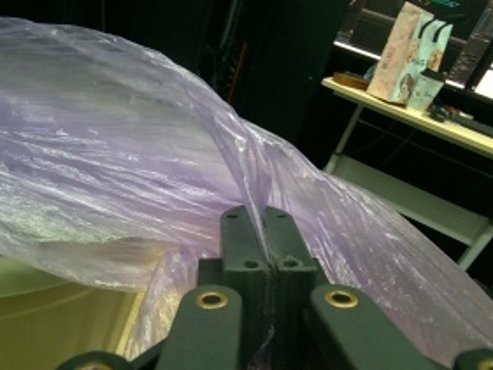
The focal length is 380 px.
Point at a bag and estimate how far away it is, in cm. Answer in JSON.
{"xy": [418, 35], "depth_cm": 125.4}
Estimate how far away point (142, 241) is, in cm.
13.4
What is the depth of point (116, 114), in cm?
18.1
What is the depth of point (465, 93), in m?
1.579
